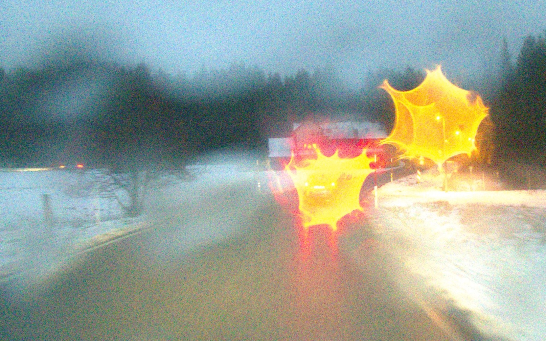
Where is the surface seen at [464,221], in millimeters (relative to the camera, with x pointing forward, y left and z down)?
(16616, -5863, 1484)

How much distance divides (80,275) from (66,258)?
2.24 metres

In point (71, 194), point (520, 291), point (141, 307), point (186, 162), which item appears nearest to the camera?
point (141, 307)

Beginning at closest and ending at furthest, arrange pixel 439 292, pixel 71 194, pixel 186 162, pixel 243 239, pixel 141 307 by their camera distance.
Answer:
pixel 141 307
pixel 439 292
pixel 243 239
pixel 186 162
pixel 71 194

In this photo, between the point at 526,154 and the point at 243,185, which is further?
the point at 526,154

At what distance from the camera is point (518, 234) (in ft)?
40.9

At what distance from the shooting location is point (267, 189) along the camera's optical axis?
36.8 metres

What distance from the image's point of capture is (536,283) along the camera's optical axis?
27.1 ft

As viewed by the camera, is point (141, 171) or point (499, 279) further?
point (141, 171)

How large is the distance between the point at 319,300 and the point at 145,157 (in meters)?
29.4

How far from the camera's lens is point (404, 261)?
10568 mm

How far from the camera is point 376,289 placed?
767 centimetres

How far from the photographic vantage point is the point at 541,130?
6982 centimetres

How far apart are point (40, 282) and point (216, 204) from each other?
18.9 metres

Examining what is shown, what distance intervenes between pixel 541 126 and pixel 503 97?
32.7 feet

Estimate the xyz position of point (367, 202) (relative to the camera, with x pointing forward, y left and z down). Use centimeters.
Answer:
(2402, -418, 133)

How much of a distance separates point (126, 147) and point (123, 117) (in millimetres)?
4458

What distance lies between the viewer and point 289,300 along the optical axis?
6898mm

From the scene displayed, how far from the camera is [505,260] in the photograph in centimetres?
1019

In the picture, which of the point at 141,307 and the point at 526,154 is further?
the point at 526,154

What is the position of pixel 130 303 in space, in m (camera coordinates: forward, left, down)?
(6.59, 1.71, 1.53)

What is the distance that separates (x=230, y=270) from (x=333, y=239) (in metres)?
5.22

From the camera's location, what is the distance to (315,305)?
267 inches
